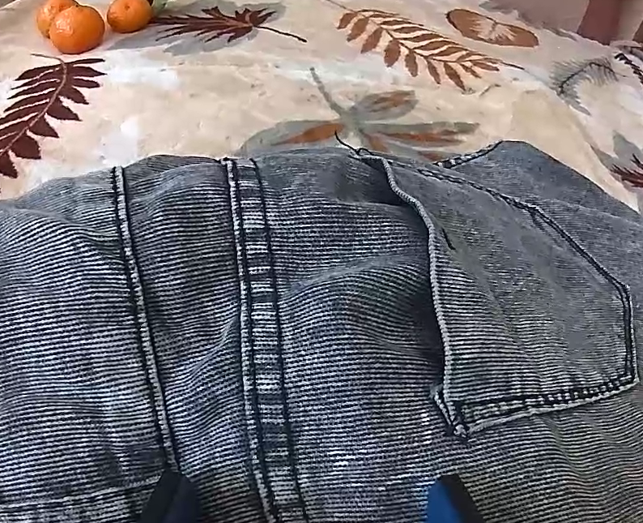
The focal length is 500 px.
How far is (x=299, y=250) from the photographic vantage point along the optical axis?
0.14 metres

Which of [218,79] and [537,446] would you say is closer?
[537,446]

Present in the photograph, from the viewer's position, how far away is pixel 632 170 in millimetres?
348

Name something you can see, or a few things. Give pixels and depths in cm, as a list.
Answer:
- cream leaf-patterned plush blanket [230, 69]: 29.9 cm
- faded blue ribbed denim pants [311, 320]: 12.5 cm

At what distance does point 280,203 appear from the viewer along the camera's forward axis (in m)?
0.14

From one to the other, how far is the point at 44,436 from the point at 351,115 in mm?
240

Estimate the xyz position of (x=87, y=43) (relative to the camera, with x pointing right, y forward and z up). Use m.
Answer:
(-0.159, 0.299, 0.160)

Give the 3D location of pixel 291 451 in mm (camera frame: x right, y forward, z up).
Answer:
(-7, 108, -43)

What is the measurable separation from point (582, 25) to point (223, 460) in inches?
32.43

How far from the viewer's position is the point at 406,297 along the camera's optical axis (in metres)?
0.14

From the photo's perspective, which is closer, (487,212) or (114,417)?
(114,417)

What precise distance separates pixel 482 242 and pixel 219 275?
88 mm

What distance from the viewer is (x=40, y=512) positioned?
3.56 inches

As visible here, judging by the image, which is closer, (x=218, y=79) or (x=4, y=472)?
(x=4, y=472)

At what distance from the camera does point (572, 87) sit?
1.386ft

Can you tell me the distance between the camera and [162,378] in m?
0.11

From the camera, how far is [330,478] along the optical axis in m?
0.11

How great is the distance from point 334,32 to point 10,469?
0.38 meters
